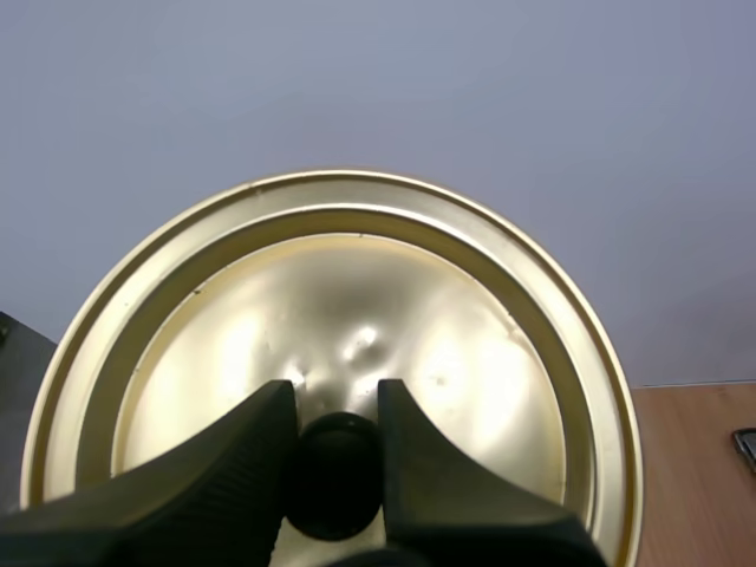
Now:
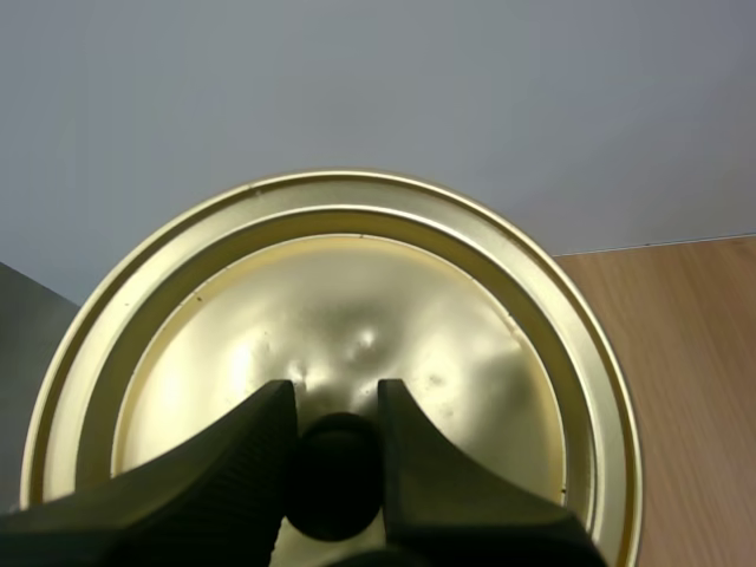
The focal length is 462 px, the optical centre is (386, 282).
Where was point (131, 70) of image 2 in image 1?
hidden
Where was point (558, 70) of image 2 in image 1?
hidden
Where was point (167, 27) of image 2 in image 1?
hidden
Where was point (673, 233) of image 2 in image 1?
[666, 379]
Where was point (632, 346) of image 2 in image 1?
hidden
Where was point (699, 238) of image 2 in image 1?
[688, 382]
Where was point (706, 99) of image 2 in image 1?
[681, 304]
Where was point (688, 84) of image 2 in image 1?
[666, 296]
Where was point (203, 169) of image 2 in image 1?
hidden
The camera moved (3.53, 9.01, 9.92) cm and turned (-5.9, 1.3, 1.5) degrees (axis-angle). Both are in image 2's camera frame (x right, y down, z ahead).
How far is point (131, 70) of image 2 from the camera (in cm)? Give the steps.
In image 1: hidden, so can't triangulate
Estimated depth ≈ 27.4 cm
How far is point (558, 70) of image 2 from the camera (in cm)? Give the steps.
In image 1: hidden, so can't triangulate
Estimated depth ≈ 27.5 cm
